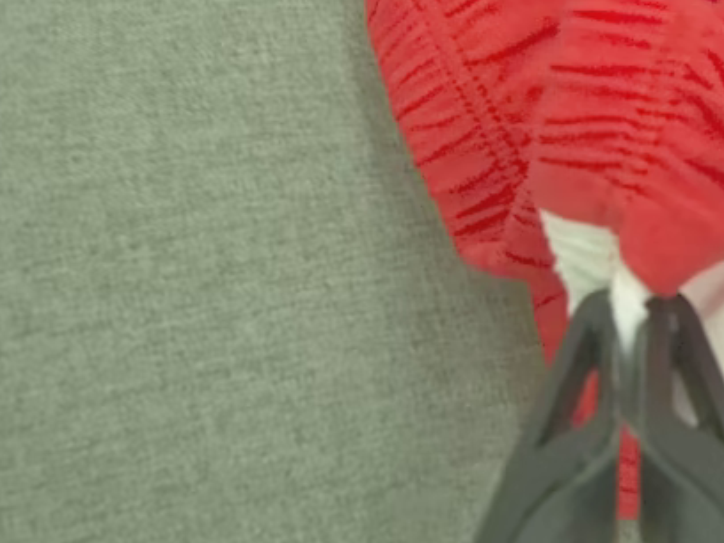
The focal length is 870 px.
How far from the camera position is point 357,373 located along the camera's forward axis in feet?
0.54

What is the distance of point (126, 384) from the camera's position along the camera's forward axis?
0.17 m

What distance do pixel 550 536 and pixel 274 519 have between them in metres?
0.10

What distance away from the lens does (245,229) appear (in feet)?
0.57

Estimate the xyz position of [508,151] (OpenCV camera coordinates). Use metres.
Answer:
(0.025, -0.021, 0.149)

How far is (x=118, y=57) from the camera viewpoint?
185 mm

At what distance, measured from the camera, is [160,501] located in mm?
160

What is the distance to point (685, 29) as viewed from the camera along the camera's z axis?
0.324 ft

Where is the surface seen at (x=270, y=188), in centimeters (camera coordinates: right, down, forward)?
(-1.7, -1.6, 17.5)

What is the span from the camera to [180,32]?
0.613 feet

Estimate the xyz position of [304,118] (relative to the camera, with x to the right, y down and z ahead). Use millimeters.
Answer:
(-11, -31, 180)

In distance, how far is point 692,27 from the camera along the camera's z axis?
98 mm

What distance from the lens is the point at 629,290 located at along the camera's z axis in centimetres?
9.3
